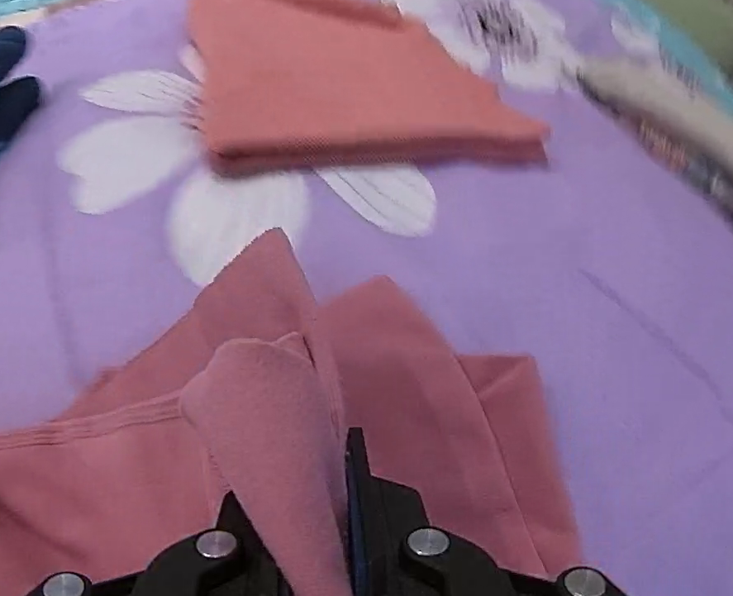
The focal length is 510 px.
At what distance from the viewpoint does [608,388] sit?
186 millimetres

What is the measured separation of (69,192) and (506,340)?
0.661 ft

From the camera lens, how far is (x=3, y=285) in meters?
0.169

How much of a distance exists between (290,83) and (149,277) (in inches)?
5.49

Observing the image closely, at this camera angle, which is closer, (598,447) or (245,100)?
(598,447)

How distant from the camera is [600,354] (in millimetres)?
195

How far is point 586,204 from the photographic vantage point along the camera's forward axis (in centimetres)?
25.3

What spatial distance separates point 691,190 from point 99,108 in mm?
378

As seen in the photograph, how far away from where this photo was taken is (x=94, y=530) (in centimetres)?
12.0

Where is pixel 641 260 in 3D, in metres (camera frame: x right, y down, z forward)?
(0.141, -0.020, 0.233)

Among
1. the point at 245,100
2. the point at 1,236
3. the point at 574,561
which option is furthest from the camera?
the point at 245,100

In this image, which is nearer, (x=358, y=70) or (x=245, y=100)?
(x=245, y=100)

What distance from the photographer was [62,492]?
0.408 ft

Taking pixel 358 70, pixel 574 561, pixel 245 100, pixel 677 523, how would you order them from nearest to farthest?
1. pixel 574 561
2. pixel 677 523
3. pixel 245 100
4. pixel 358 70

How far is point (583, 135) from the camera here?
322mm

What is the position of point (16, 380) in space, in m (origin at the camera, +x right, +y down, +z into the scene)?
(-0.125, 0.029, 0.149)

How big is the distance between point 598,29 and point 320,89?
0.467m

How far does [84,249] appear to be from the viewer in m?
0.185

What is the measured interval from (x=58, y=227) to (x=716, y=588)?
31.6cm

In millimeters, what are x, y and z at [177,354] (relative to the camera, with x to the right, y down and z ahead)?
(-62, 18, 160)

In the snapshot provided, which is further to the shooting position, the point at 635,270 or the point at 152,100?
the point at 152,100

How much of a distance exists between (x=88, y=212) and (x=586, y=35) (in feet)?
1.855

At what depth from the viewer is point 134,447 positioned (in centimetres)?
13.5
